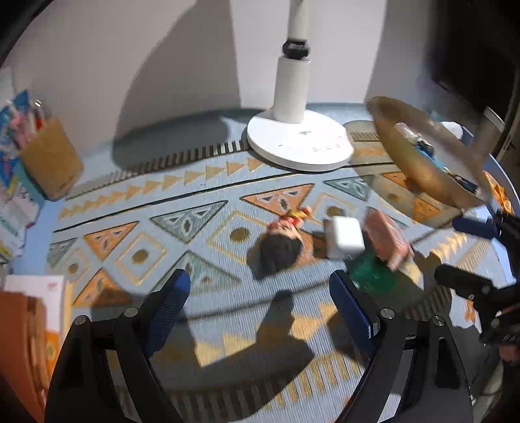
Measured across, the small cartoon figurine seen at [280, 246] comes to 3.0 centimeters.
